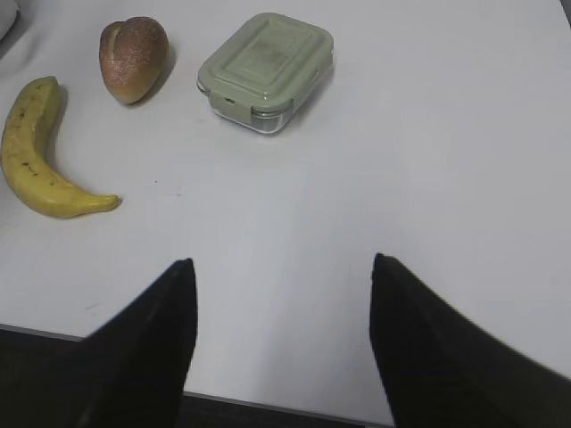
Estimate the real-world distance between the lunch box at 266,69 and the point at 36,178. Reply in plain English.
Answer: Approximately 0.230 m.
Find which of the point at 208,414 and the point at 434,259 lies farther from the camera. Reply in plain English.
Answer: The point at 434,259 is further away.
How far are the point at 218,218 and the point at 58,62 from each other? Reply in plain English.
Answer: Looks like 0.295 m.
